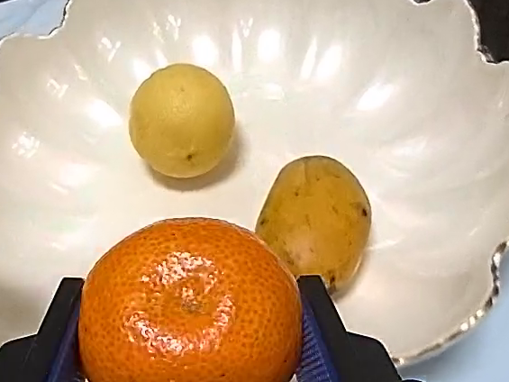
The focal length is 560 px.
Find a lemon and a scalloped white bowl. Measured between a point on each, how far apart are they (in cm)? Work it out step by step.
Lemon: at (182, 122), depth ~ 25.7 cm
Scalloped white bowl: at (362, 30), depth ~ 30.7 cm
Difference across the image ~ 11.8 cm
Depth difference = 30.7 - 25.7 = 5.0 cm
Total distance = sqrt(difference across the image**2 + depth difference**2) = sqrt(11.8**2 + 5.0**2) = 12.8 cm
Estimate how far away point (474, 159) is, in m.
0.232
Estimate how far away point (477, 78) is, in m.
0.245
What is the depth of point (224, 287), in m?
0.095
